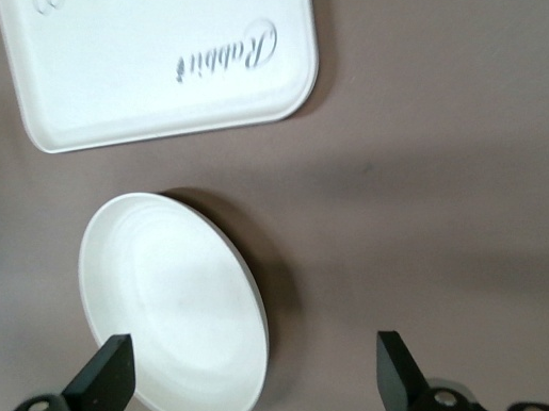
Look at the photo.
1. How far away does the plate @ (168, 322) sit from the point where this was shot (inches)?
14.8
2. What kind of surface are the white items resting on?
They are on a plain, smooth, brownish-grey surface.
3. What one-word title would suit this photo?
Tableware
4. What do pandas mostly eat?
Pandas mostly eat bamboo.
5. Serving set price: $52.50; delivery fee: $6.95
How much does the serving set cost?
$52.50
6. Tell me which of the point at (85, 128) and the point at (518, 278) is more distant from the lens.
point at (85, 128)
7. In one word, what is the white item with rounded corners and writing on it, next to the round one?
Tray
